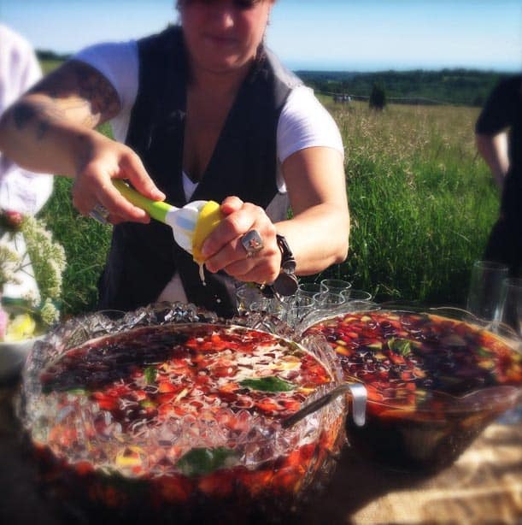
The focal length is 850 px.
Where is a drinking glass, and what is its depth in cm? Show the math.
Position in the image: (485, 288)
Opposite edges: (480, 318), (491, 261)
Apparent span = sqrt((491 - 480)^2 + (318 - 261)^2) = 58 px
True span: about 10.4 cm
Depth = focal length * true span / apparent span = 850 * 10.4 / 58 = 152.4 cm
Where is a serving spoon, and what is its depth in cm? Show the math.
Position in the image: (329, 398)
Opposite edges: (281, 422), (366, 396)
Apparent span = sqrt((366 - 281)^2 + (422 - 396)^2) = 89 px
True span: about 9.1 cm
Depth = focal length * true span / apparent span = 850 * 9.1 / 89 = 86.9 cm
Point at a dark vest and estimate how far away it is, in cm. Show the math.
Position in the image: (219, 179)
Opposite edges: (150, 302), (263, 50)
Apparent span = sqrt((263 - 150)^2 + (302 - 50)^2) = 276 px
True span: about 46.2 cm
Depth = focal length * true span / apparent span = 850 * 46.2 / 276 = 142.3 cm
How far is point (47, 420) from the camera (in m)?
0.85
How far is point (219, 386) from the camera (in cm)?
96.7
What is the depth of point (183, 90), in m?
1.43
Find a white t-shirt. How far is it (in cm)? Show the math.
Position in the image: (289, 130)
Opposite edges: (76, 58), (343, 153)
Apparent span = sqrt((343 - 76)^2 + (153 - 58)^2) = 283 px
True span: about 45.9 cm
Depth = focal length * true span / apparent span = 850 * 45.9 / 283 = 137.9 cm
